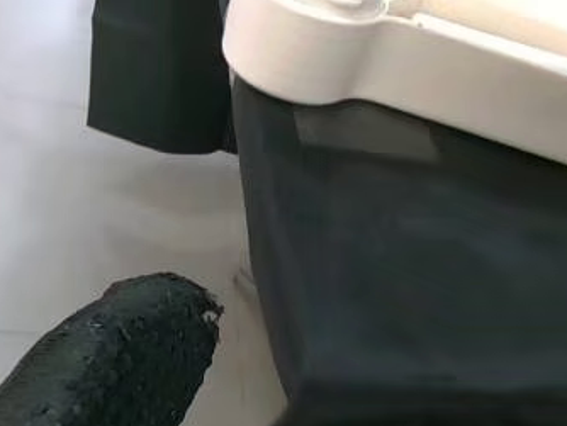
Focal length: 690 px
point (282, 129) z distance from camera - 26.9 centimeters.
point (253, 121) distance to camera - 26.9 centimeters.
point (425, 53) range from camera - 26.1 centimeters.
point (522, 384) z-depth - 20.9 centimeters.
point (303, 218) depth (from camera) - 24.0 centimeters.
